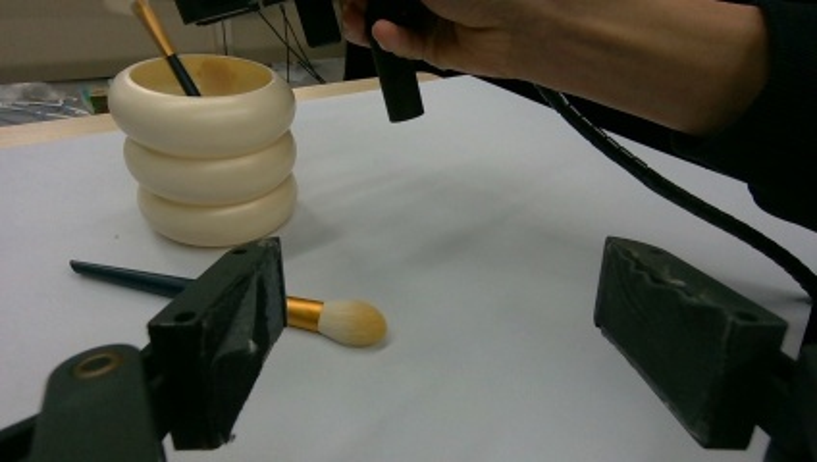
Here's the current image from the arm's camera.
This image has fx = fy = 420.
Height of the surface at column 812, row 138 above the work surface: 13.0 cm
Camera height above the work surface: 18.2 cm
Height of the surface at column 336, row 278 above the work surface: 0.0 cm
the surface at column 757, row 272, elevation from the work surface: 0.0 cm
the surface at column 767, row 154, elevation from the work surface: 11.9 cm
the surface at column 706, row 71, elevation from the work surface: 14.8 cm
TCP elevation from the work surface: 11.3 cm
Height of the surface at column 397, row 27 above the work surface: 13.8 cm
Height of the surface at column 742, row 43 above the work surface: 16.2 cm
